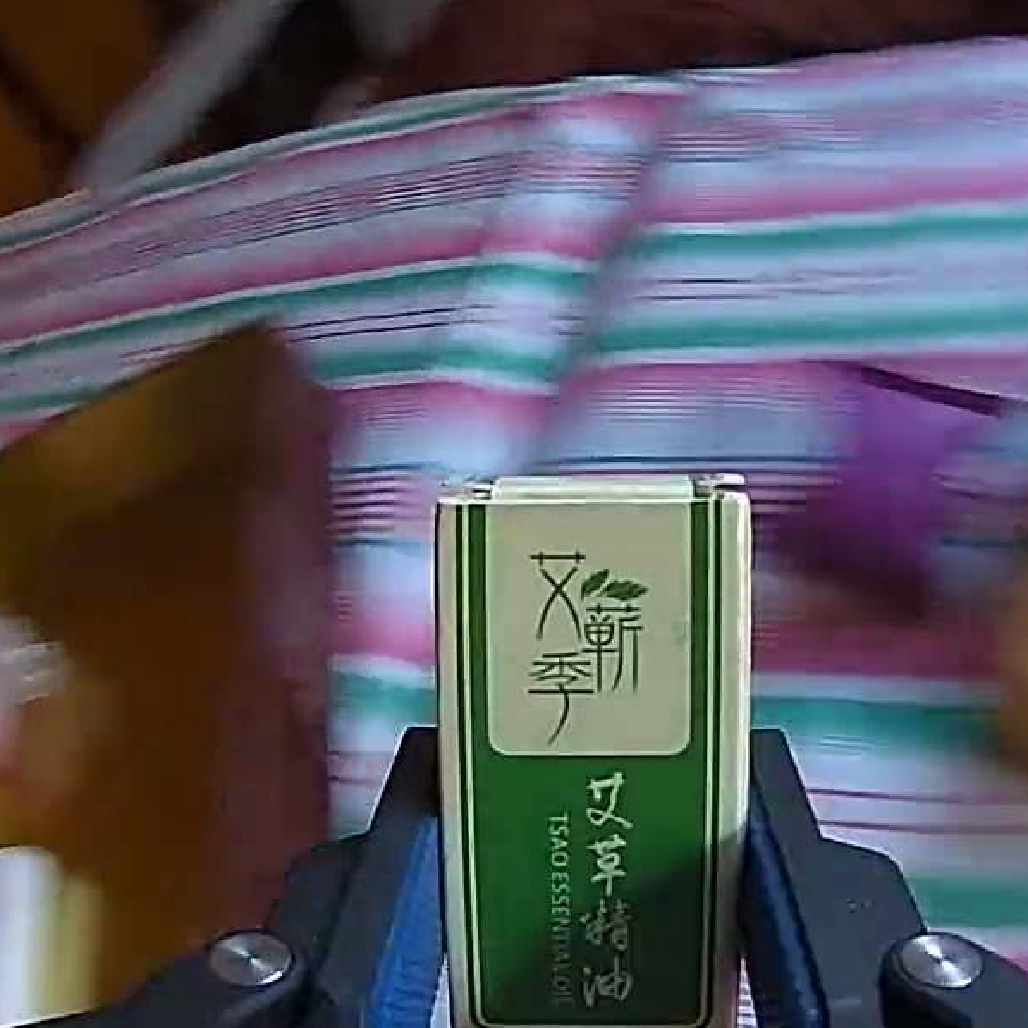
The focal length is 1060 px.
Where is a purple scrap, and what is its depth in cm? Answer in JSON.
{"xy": [882, 482], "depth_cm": 26.2}
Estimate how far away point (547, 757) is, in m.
0.102
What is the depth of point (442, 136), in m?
0.513
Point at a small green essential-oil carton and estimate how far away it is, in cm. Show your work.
Position in the image: (593, 791)
Edges: (440, 795), (746, 795)
Apparent size = 746 − 440 = 306 px
True size ≈ 3.0 cm
Depth = focal length × true size ÷ apparent size = 1060 × 3.0 ÷ 306 = 10.4 cm
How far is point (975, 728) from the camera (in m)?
0.240
